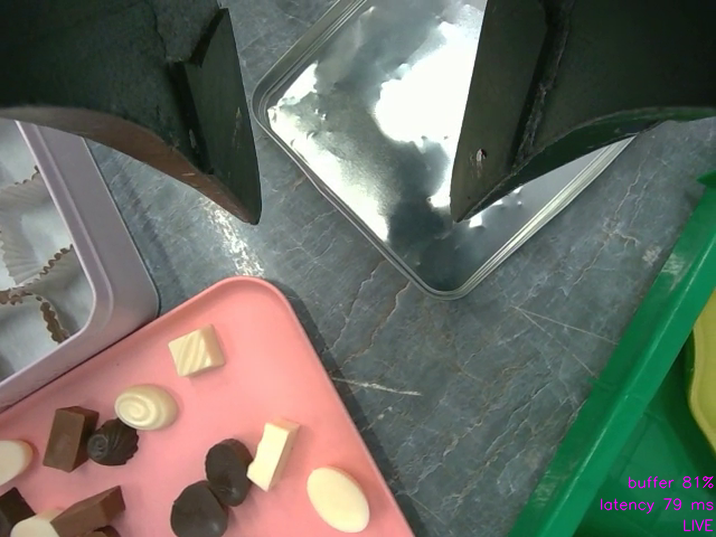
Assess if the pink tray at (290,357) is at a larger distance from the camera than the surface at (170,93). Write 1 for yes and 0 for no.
1
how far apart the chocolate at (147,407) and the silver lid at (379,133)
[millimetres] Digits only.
220
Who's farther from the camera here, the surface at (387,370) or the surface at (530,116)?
surface at (387,370)
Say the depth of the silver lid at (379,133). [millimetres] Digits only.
273
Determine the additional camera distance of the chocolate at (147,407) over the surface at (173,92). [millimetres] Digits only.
187
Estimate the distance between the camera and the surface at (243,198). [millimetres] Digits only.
124
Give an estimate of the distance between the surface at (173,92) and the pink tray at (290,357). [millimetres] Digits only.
208
